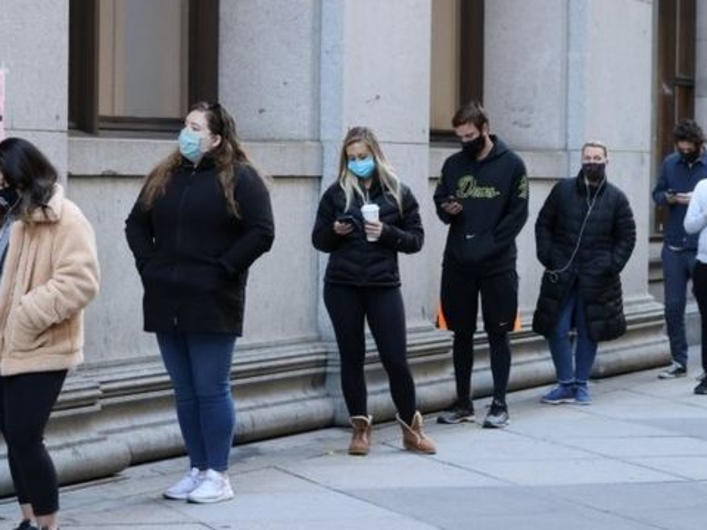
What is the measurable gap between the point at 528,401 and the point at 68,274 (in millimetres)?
5773

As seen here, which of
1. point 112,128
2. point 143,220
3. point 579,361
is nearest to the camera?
point 143,220

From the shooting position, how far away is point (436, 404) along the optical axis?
1206 cm

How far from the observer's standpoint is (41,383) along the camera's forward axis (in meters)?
7.48

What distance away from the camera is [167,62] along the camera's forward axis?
11.0m

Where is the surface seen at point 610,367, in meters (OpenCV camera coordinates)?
(1.95, 0.78, 14.14)

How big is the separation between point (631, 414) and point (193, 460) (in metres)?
4.28

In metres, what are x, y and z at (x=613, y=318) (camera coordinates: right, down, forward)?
(1.73, 0.36, 12.44)

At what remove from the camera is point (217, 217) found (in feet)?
27.9

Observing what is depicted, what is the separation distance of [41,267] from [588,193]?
18.3ft

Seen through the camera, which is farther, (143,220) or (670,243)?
(670,243)

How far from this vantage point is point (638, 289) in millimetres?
14995

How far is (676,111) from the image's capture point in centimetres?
1754

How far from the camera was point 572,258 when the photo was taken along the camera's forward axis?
40.6 ft

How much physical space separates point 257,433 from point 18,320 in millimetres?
3445

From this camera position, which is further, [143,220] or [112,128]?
[112,128]

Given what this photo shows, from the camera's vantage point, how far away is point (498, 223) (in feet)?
36.4

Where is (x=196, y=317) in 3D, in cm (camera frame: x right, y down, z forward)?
(-71, 24, 849)

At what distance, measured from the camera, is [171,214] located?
853cm

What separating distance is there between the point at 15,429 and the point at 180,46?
4.24m

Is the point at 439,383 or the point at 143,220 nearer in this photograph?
the point at 143,220

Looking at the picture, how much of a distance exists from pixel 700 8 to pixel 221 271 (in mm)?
10474

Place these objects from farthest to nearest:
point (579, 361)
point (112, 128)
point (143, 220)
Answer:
point (579, 361) → point (112, 128) → point (143, 220)
